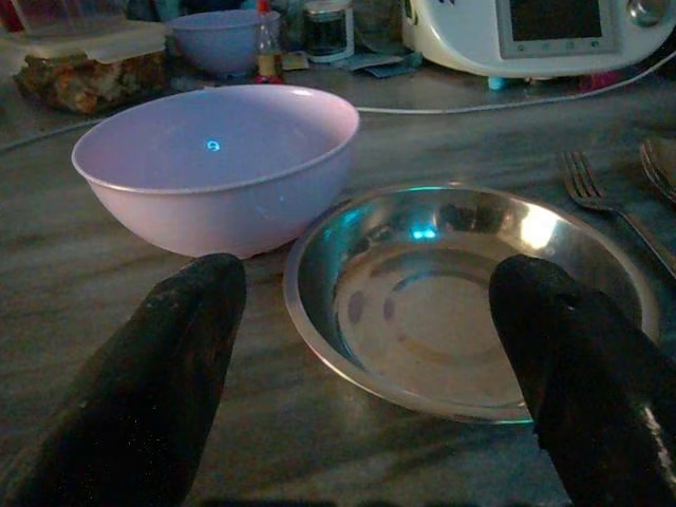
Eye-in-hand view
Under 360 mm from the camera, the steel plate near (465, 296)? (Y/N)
Y
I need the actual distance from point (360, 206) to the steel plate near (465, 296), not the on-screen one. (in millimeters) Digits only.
65
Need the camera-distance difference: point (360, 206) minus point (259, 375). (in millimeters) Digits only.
45
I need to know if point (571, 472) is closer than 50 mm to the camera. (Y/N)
N
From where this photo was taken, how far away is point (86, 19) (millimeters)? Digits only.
449
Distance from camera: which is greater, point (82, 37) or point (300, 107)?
point (82, 37)
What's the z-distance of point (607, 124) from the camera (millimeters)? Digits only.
366
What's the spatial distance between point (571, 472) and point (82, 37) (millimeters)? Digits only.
490
